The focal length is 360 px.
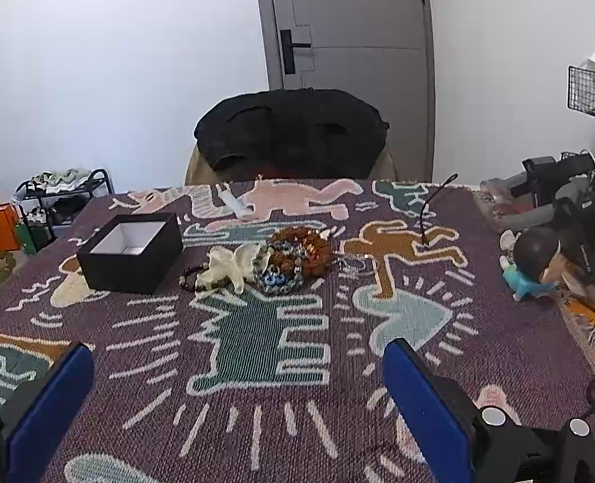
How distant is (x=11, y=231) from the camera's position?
1.989 m

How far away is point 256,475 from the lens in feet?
0.721

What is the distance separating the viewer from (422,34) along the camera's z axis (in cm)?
158.6

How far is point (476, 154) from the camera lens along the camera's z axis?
4.512 ft

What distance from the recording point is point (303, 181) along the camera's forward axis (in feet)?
2.199

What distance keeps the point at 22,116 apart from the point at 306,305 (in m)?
2.374

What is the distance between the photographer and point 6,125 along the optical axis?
1.711 meters

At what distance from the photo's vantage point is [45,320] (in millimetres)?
364

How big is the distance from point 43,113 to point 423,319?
2349 mm

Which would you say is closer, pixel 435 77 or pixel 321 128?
pixel 321 128

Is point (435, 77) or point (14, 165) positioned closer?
point (435, 77)

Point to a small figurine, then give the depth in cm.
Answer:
(531, 265), 34.1 cm

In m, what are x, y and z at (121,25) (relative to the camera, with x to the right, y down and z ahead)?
(-0.903, -1.199, 1.504)

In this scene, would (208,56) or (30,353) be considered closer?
(30,353)

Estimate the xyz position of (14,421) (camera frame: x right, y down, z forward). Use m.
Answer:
(-0.064, 0.043, 0.055)

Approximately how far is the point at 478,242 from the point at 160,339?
0.457m

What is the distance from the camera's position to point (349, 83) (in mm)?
1730

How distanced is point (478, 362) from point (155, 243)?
1.309ft
